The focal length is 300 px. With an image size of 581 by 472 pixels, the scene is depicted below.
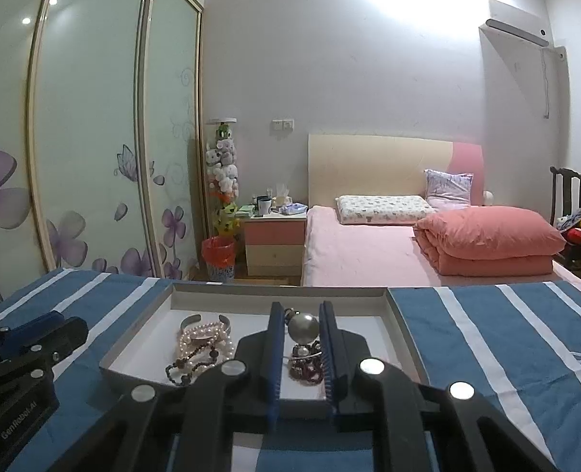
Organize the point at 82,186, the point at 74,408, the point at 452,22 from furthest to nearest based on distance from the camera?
the point at 452,22, the point at 82,186, the point at 74,408

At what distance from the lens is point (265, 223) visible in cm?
206.7

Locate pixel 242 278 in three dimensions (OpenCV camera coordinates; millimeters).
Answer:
(-360, 317, 2165)

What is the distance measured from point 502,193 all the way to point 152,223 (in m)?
2.78

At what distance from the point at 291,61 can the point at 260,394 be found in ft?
7.96

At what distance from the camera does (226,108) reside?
217.9 cm

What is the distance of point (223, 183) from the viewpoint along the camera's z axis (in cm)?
213.2

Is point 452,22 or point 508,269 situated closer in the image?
point 508,269

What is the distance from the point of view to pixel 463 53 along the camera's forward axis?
184.6 cm

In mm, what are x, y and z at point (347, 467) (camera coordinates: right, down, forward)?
(43, 181, 175)

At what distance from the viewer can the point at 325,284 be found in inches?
44.59

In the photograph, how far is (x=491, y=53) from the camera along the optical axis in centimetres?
179.8

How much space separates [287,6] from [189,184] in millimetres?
1683

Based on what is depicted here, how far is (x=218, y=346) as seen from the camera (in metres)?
0.33

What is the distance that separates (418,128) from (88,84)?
2237mm

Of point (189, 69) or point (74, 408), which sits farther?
point (189, 69)

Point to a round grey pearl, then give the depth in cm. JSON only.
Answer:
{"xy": [303, 327], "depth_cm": 11.6}

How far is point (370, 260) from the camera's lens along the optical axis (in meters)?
1.32
